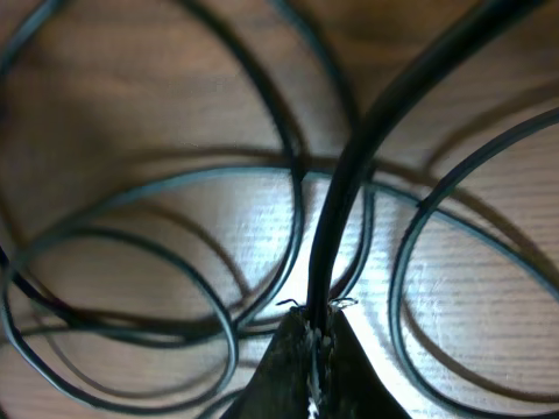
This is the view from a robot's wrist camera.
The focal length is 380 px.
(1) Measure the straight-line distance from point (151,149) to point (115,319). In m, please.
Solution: Roughly 0.089 meters.
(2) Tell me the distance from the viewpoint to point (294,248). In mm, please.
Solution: It's about 151 millimeters away.
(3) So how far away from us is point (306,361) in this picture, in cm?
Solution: 7.3 centimeters or so.
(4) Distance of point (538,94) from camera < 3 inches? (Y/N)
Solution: N
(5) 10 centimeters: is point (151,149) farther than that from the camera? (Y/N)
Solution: Y
